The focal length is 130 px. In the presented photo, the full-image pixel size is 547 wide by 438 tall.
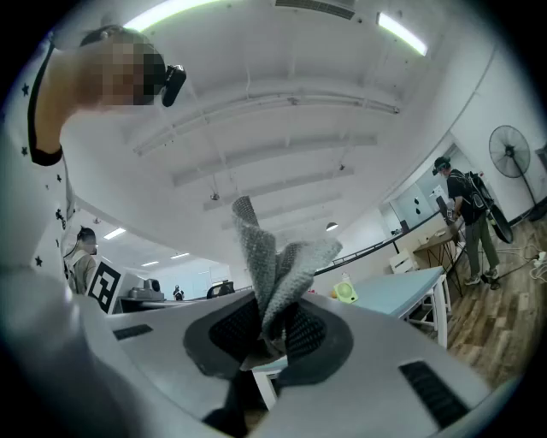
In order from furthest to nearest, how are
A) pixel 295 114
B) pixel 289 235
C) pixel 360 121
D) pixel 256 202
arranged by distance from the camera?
pixel 289 235 → pixel 256 202 → pixel 360 121 → pixel 295 114

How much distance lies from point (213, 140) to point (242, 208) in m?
2.730

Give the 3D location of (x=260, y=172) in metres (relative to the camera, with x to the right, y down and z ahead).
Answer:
(-0.337, -1.329, 3.256)

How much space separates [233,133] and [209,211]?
2556mm

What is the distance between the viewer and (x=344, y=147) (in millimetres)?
2949

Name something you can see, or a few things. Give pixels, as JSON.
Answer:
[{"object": "grey cloth", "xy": [272, 269]}]

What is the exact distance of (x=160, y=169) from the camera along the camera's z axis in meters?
2.072

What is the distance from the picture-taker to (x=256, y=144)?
8.185 ft

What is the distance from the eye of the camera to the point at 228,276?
16.629ft

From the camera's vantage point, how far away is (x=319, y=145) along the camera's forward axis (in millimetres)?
2797

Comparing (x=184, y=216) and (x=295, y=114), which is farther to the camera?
(x=184, y=216)

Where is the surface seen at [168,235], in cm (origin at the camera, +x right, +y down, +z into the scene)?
(-228.1, 28.3, 236.4)

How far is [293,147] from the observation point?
2.755 meters

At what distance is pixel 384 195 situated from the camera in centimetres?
329.8

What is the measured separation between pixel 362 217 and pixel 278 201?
3.556m

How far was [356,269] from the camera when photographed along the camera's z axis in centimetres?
118.0

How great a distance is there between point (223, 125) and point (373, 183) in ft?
15.098

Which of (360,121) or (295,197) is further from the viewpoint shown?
(295,197)
